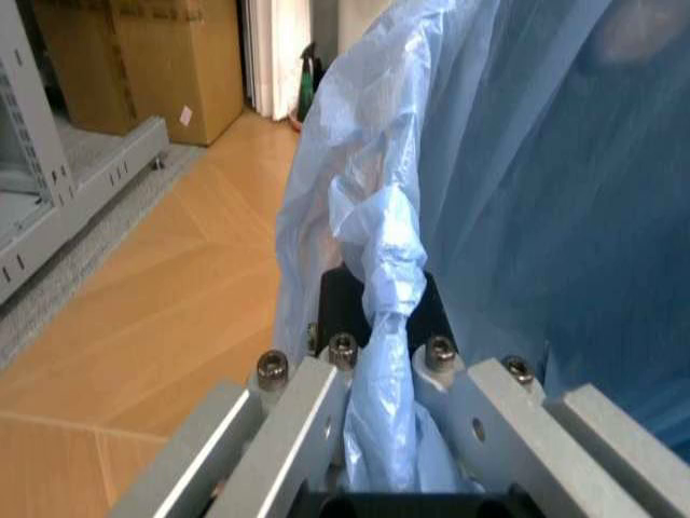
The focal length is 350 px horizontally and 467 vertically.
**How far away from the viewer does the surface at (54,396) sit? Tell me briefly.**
518 millimeters or so.

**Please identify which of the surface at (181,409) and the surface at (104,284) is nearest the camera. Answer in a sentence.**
That's the surface at (181,409).

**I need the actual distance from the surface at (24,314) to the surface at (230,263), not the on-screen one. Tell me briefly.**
Straight line: 365 millimeters.

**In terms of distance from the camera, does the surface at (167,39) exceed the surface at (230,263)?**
yes

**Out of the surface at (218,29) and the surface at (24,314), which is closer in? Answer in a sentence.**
The nearer one is the surface at (24,314).

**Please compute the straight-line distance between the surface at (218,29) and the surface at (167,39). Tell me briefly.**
Estimated: 184 millimeters.

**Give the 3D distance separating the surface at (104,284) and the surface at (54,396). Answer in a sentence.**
The distance is about 216 millimeters.

